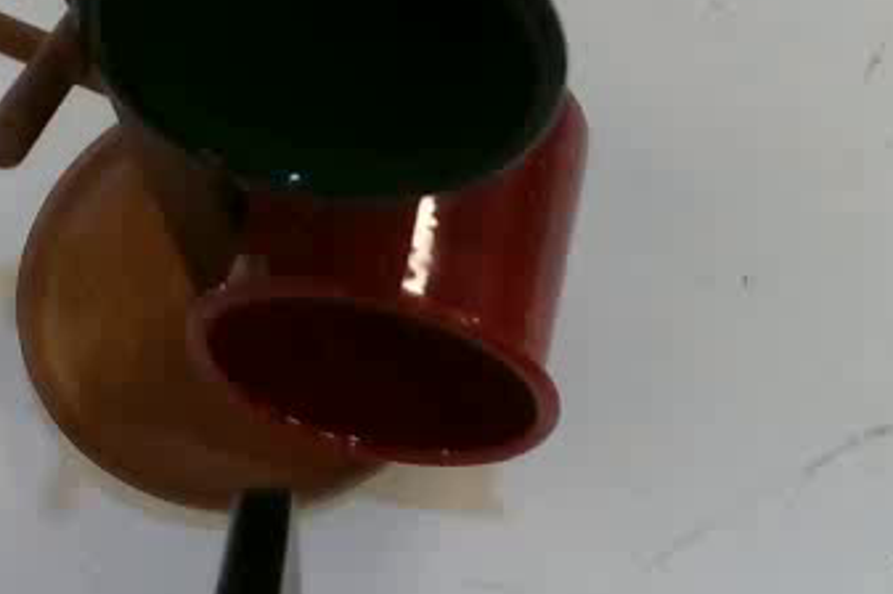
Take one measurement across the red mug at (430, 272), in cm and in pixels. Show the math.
Actual size: about 8.5 cm
Endpoints: (241, 252), (560, 287)
Apparent size = sqrt((560 - 241)^2 + (287 - 252)^2) = 321 px
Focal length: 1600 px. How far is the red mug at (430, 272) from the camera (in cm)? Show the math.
Depth = focal length * actual size / apparent size = 1600 * 8.5 / 321 = 42.4 cm
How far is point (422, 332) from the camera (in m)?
0.45
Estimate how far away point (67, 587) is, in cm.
48.9
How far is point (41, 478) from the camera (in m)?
0.51
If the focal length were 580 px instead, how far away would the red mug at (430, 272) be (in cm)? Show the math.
Depth = focal length * actual size / apparent size = 580 * 8.5 / 321 = 15.4 cm
